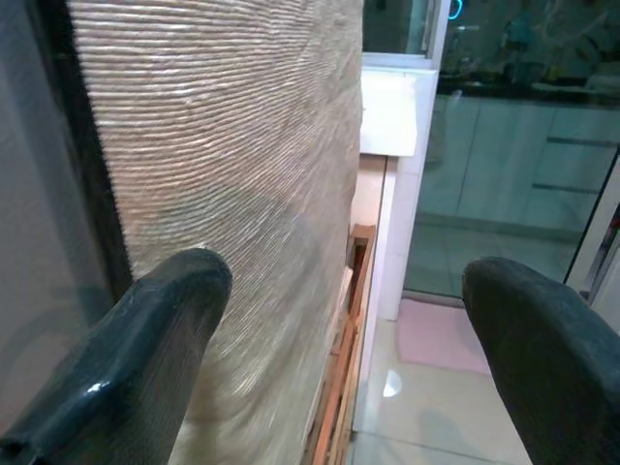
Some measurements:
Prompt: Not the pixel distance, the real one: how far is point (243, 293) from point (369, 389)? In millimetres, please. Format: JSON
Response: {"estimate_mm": 1069}

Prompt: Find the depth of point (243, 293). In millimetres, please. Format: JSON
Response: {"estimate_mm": 147}

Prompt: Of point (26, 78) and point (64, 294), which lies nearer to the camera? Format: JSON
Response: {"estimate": "point (26, 78)"}

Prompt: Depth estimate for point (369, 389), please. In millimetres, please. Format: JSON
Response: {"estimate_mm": 1116}

